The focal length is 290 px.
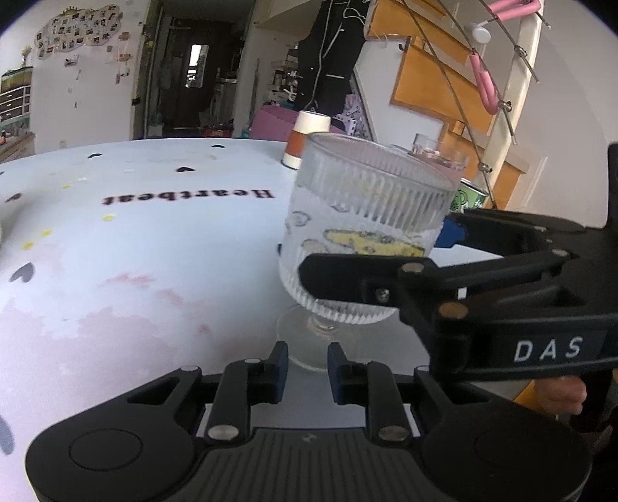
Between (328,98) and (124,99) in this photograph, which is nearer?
(328,98)

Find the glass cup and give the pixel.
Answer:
(367, 228)

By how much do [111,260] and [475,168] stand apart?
86.5 centimetres

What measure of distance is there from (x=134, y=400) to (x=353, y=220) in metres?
0.097

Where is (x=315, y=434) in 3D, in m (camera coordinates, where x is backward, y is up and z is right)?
(-0.060, -0.035, 0.002)

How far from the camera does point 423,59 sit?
25.47 inches

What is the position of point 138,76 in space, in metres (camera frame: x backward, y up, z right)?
(-1.757, 1.857, -1.534)

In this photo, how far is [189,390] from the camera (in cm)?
7.7

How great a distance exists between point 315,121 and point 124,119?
2556 mm

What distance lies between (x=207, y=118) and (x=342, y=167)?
4.265 metres

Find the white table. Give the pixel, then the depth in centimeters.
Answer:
(155,270), 20.2 centimeters

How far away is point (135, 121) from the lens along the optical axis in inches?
83.88

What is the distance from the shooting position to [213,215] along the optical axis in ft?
0.944

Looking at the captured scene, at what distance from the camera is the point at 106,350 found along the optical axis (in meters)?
0.137

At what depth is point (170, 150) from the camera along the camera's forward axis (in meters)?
0.460

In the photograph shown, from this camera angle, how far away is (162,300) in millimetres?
181

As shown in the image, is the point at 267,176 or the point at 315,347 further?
the point at 267,176

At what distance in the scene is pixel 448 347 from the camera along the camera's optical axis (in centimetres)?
6.0

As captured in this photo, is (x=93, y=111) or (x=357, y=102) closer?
(x=357, y=102)
